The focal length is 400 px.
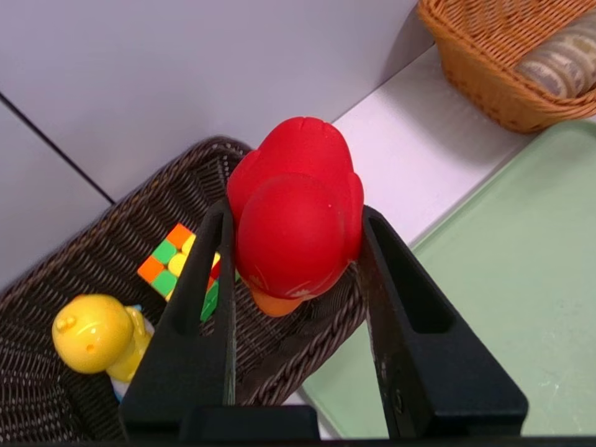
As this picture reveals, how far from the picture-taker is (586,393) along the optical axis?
320 mm

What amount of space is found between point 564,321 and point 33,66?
0.423m

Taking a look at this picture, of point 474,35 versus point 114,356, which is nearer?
point 114,356

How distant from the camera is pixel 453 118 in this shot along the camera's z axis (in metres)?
0.448

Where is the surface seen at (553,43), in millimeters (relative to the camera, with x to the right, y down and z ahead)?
(248, -176, 411)

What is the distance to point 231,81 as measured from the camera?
12.58 inches

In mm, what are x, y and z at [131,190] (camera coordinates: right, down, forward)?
(-139, -28, 322)

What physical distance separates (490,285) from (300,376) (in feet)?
0.661

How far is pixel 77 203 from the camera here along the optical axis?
0.962ft

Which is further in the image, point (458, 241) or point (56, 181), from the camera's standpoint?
point (458, 241)

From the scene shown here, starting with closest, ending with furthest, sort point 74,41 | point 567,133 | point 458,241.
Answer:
1. point 74,41
2. point 458,241
3. point 567,133

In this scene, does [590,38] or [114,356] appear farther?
[590,38]

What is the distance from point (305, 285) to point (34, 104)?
0.213 m

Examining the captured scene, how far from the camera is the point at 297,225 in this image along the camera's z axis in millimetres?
102

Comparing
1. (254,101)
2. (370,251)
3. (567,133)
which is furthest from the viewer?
(567,133)

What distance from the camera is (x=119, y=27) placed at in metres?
0.229

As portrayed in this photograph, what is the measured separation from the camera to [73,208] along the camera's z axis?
0.292 meters

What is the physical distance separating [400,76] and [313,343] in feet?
1.155

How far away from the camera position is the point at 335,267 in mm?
111

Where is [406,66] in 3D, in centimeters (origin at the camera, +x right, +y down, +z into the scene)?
(12.9, -18.8, 49.0)

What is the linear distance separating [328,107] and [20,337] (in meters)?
0.366

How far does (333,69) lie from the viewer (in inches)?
15.68
